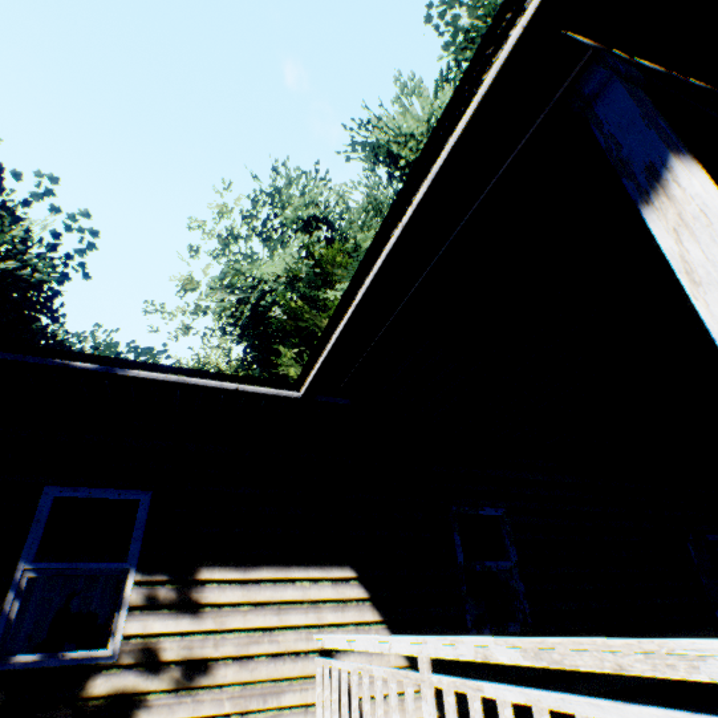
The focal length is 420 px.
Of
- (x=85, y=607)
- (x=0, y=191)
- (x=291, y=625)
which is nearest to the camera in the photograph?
(x=291, y=625)

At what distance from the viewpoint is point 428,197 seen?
8.48 ft

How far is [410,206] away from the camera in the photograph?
271 cm

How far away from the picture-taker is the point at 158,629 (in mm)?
4264

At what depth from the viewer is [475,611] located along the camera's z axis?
51.7ft

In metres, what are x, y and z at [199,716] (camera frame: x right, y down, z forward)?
(-1.52, 3.41, 4.05)

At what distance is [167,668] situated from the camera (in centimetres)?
414

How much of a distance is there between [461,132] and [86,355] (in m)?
3.80

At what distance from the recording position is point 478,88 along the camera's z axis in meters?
2.13

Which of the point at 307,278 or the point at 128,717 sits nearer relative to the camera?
the point at 128,717

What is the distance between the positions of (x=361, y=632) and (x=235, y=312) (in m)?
16.6

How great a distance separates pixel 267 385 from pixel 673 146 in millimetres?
3909

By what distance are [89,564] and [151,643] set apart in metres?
1.00

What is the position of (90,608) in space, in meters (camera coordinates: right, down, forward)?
(-7.44, 6.91, 11.80)

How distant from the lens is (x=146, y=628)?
4.24m

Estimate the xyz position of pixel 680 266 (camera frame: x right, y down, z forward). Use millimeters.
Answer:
(1187, -344, 1565)

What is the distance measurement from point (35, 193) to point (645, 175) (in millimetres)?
42411

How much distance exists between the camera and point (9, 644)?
10.9 metres

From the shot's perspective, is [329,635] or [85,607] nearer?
[329,635]

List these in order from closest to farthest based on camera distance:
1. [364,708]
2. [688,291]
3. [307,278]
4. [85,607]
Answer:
[688,291], [364,708], [85,607], [307,278]

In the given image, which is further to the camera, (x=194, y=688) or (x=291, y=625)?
(x=291, y=625)

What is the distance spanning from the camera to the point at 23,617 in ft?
36.8

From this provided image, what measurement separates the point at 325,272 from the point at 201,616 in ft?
50.0
